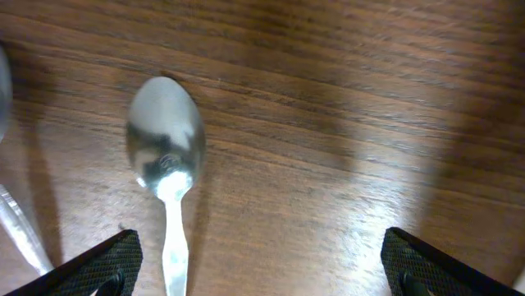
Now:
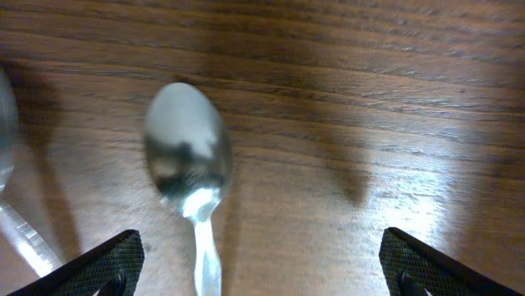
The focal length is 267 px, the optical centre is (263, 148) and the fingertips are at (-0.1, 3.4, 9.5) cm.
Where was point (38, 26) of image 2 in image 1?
[40, 14]
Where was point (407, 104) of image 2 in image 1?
[363, 116]
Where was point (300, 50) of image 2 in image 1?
[273, 59]
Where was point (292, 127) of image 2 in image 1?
[262, 127]
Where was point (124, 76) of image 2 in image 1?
[115, 67]
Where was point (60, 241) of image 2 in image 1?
[38, 214]
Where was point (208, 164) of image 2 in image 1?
[185, 155]
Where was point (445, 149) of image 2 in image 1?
[396, 159]
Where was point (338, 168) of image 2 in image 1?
[301, 168]
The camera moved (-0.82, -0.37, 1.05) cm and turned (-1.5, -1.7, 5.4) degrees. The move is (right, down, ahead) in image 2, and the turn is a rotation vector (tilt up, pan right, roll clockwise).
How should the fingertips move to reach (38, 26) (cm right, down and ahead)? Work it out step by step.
Match in image 1: (40, 14)
Lens distortion: small
With the camera's turn undone = (40, 14) rotated by (1.5, 1.7, -5.4) degrees = (39, 30)
Shift in y = 30 − 26 = 4 px, too small to triangulate
Depth ≈ 7.9 cm
Right of the camera = (x − centre x) × depth / focal length = (38 − 263) × 7.9 / 267 = -6.7 cm
Down from the camera = (y − centre y) × depth / focal length = (26 − 148) × 7.9 / 267 = -3.6 cm
From the fingertips = (right, down, depth) − fingertips = (-6.7, -3.6, 7.9) − (-0.1, 3.4, 9.5) = (-6.6, -7.0, -1.6) cm
Between the fingers? no
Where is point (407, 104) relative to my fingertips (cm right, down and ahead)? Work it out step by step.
Match in image 1: (363, 116)
Lens distortion: small
With the camera's turn undone = (363, 116) rotated by (1.5, 1.7, -5.4) degrees = (369, 99)
Shift in x = 369 − 407 = -38 px
Pixels from centre = 369 − 263 = 106 px
Depth = (focal length × move right − pixels from centre × move ahead) / shift = (267 × (-0.82) − 106 × 1.05) / (-38) = (-218.94 − 111.3) / (-38) = -330.24 / (-38) = 8.7 cm
Right of the camera = (x − centre x) × depth / focal length = (407 − 263) × 8.7 / 267 = 4.7 cm
Down from the camera = (y − centre y) × depth / focal length = (104 − 148) × 8.7 / 267 = -1.4 cm
From the fingertips = (right, down, depth) − fingertips = (4.7, -1.4, 8.7) − (-0.1, 3.4, 9.5) = (4.8, -4.8, -0.8) cm
Between the fingers? no
